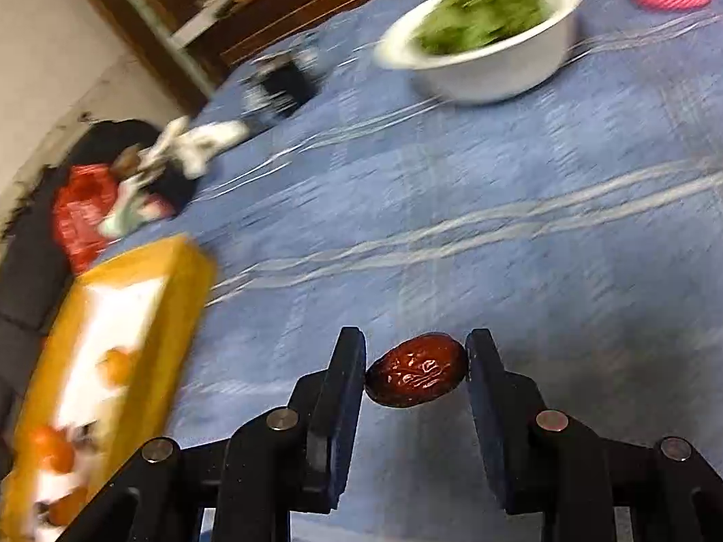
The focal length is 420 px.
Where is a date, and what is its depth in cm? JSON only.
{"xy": [418, 371], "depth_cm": 11.1}
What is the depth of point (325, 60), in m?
0.459
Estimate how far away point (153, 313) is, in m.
0.228
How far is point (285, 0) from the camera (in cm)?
103.0
